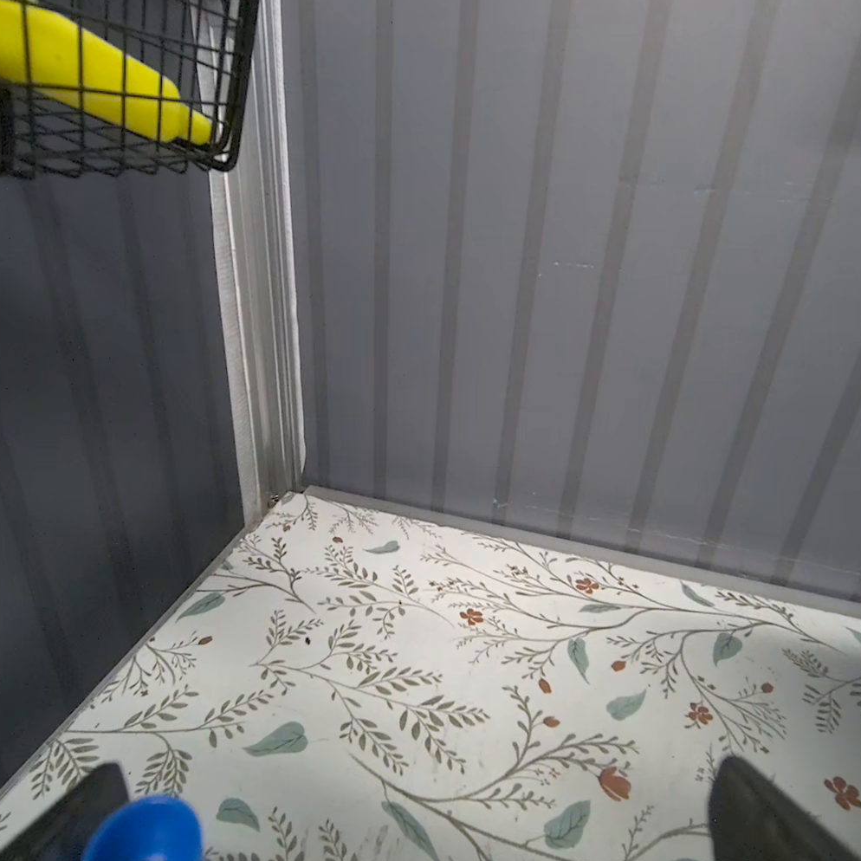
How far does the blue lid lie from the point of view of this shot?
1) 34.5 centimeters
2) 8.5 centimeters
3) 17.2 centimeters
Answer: 2
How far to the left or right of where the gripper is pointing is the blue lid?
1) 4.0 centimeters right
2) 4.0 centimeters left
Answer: 2
